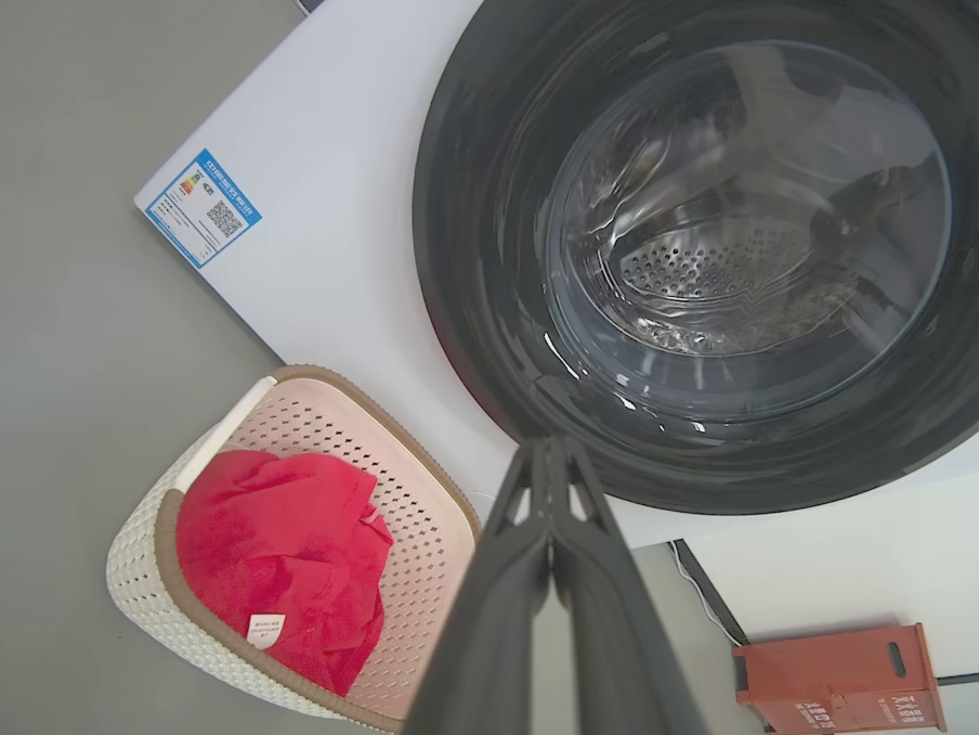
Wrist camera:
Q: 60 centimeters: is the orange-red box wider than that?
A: No
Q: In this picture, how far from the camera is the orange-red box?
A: Maybe 128.6 centimeters.
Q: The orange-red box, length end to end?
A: Looks like 47.0 centimeters.
